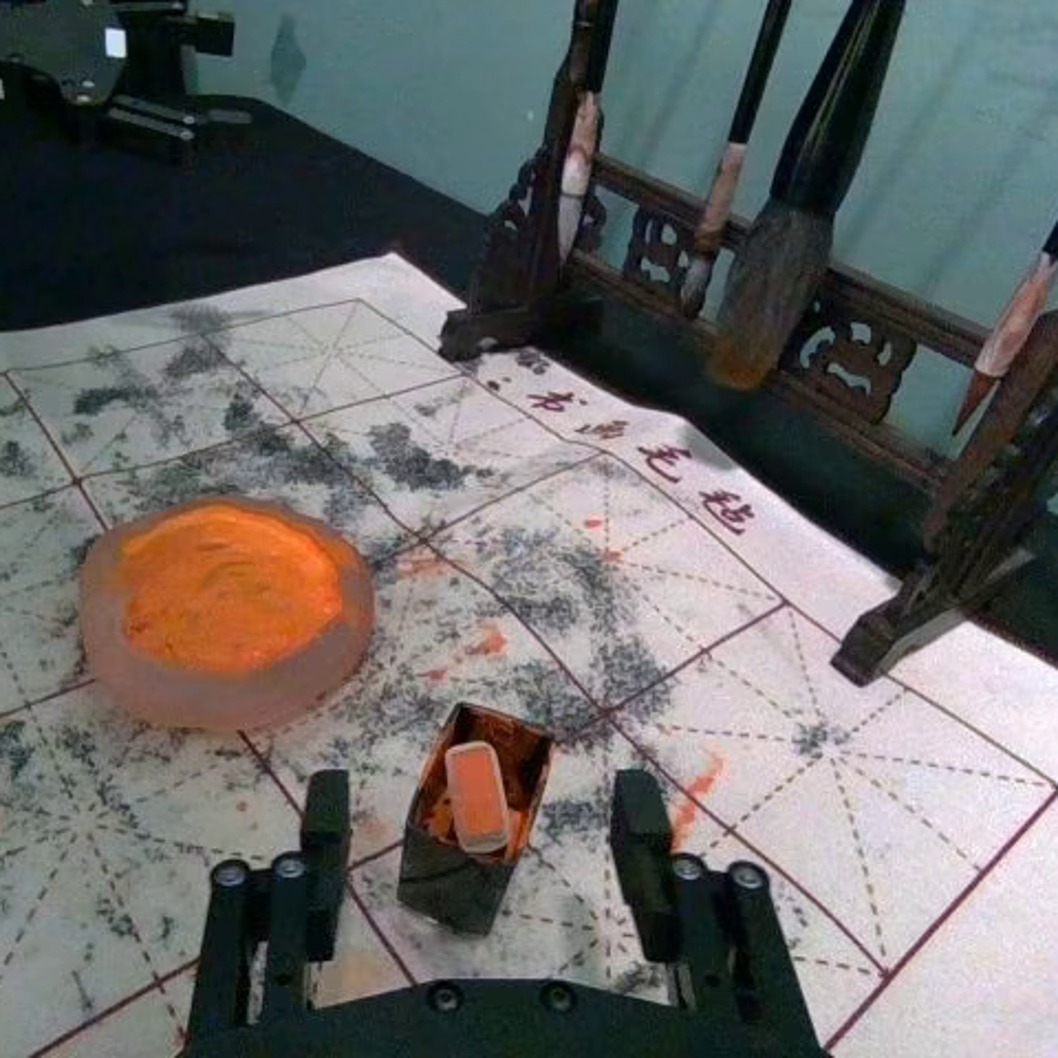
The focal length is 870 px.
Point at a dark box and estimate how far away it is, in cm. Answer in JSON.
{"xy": [455, 887], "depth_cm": 19.9}
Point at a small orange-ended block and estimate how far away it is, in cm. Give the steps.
Position in the image: (474, 770)
Opposite edges: (468, 744), (487, 851)
Size in the image = sqrt((487 - 468)^2 + (851 - 744)^2) = 109 px
Physical size: about 2.1 cm
Distance from the camera = focal length * physical size / size in the image = 870 * 2.1 / 109 = 16.8 cm
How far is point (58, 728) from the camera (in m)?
0.254
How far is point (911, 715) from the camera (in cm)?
28.5
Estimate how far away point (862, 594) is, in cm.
33.1
